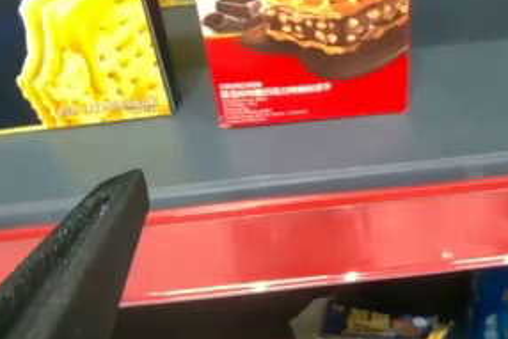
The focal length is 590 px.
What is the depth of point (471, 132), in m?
0.285
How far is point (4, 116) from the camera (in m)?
0.303
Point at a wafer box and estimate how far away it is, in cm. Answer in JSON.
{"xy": [304, 0], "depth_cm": 25.9}
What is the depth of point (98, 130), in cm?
30.8
